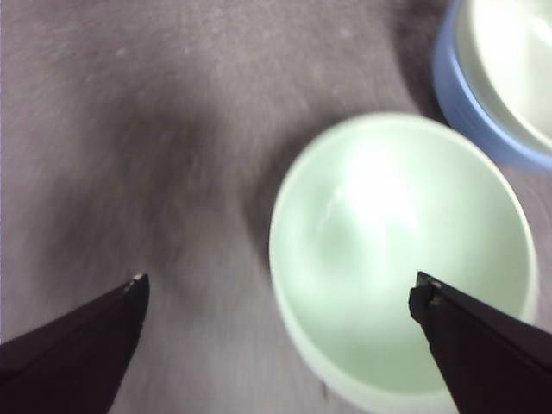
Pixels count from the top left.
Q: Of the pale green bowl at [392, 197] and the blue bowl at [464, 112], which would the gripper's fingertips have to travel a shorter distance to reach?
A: pale green bowl
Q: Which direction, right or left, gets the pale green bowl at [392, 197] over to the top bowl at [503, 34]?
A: right
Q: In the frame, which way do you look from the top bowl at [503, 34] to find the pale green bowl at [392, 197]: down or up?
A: down
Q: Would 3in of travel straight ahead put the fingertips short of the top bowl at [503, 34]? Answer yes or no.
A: yes
